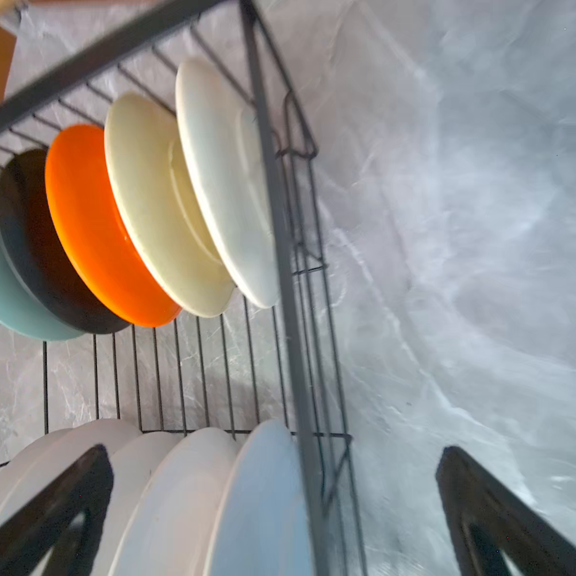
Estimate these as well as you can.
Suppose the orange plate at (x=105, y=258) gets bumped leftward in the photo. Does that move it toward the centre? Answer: No.
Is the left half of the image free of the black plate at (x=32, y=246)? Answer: No.
